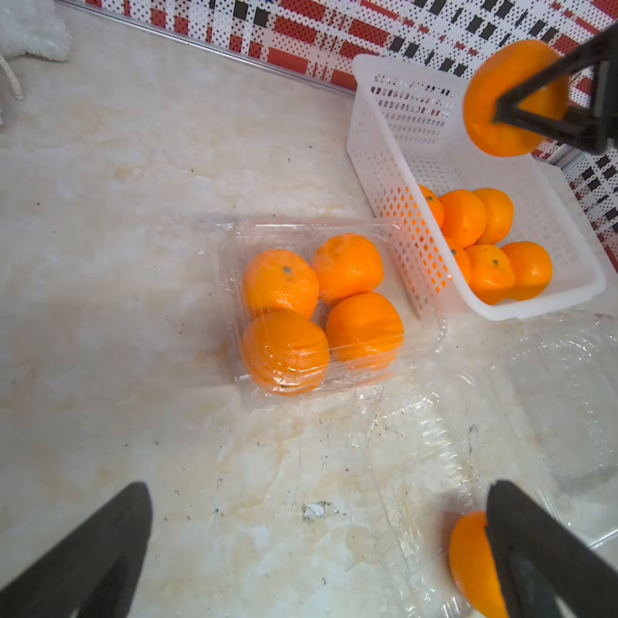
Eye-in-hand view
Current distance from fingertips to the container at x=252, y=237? Roughly 12.5 inches.
